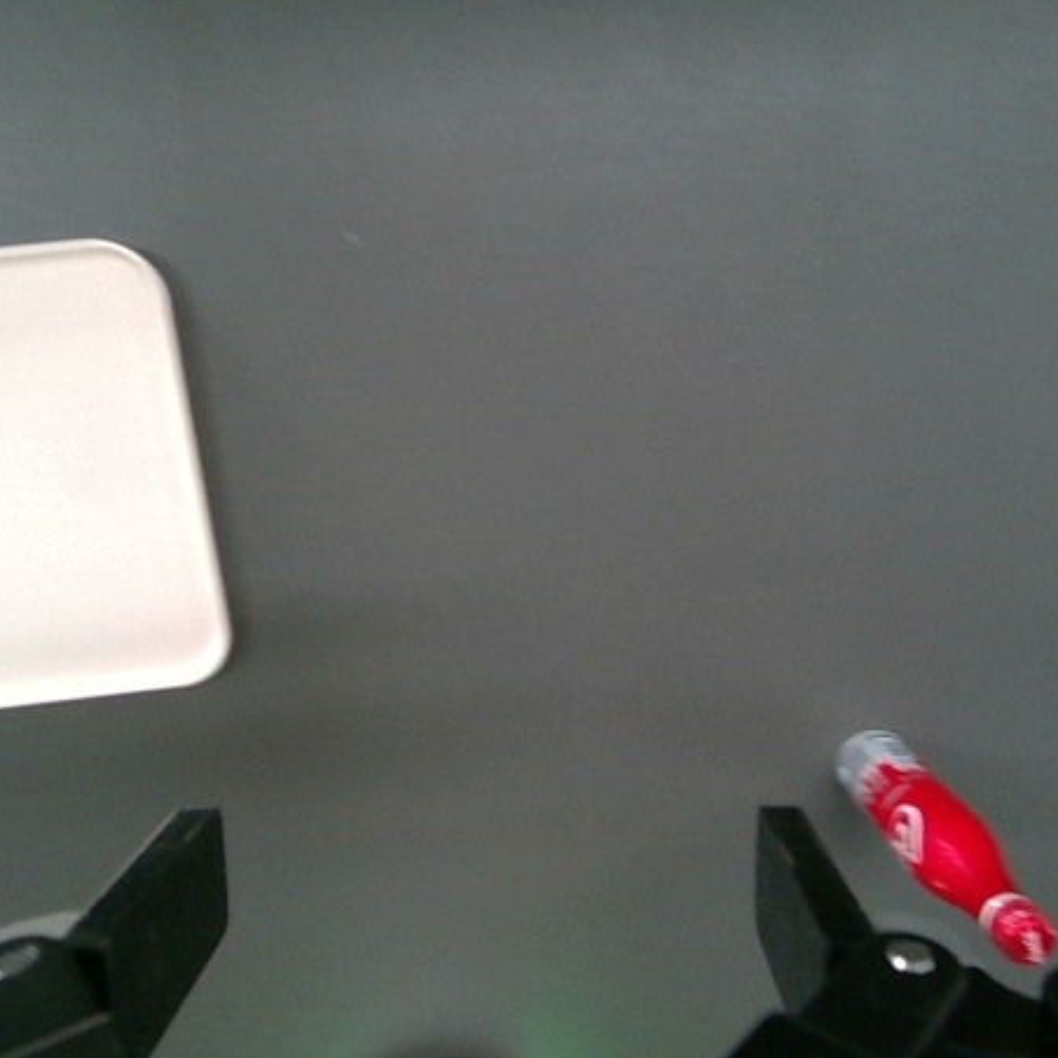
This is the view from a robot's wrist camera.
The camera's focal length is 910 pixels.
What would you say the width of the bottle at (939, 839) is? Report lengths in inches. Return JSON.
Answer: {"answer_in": 2.0}
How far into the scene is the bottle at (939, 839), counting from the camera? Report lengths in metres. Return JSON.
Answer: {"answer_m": 0.505}
